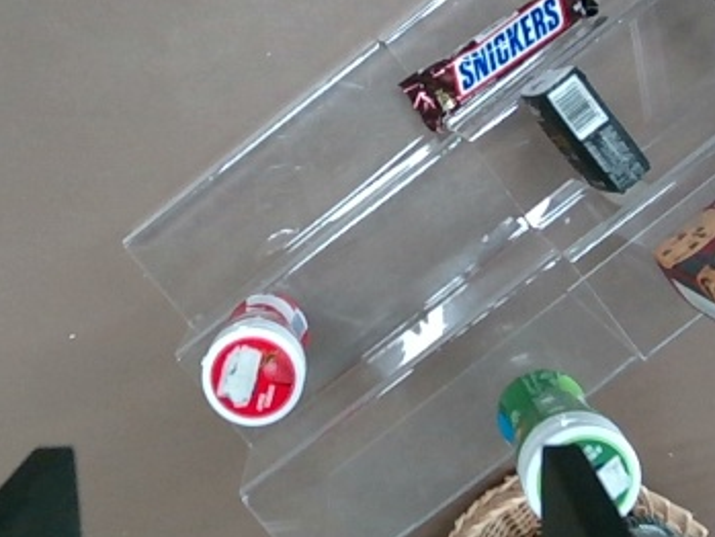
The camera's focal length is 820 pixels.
1. Estimate how far pixel x=107, y=341 lies from pixel x=44, y=103 in the physical scene. Give it in centimetres.
17.9
2. How long would a straight line from pixel x=195, y=72 to pixel x=322, y=183 be in centimetres?
12.1
3. How far does the camera sit from pixel x=39, y=281 in centimetres?
60.1
